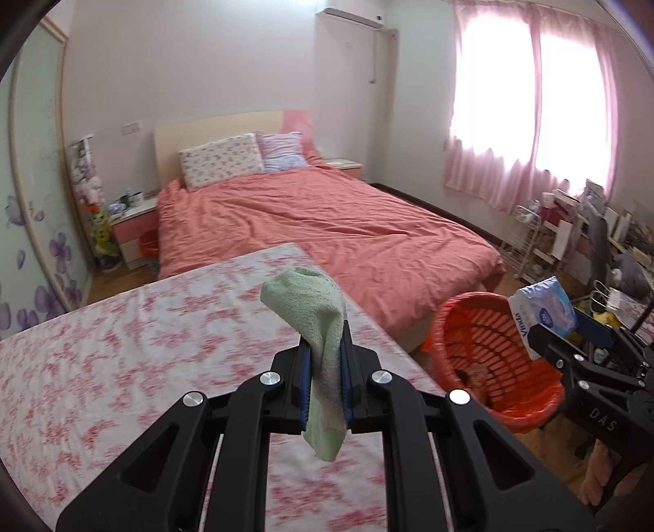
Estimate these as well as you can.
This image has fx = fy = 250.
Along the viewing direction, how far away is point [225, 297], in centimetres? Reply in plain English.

The estimated depth of point [225, 297] from the camera is 39.0 cm.

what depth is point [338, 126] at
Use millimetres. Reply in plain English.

Seen from the camera, point [338, 126] lies at a depth of 2518 mm.

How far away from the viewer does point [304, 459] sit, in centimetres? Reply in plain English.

Looking through the camera, point [304, 459] is about 19.7 cm away.

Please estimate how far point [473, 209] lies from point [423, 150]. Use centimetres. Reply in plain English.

Straight-line distance, point [473, 209] to point [423, 150]: 88.5 cm.

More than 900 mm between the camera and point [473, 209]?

yes

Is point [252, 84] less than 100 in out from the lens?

yes

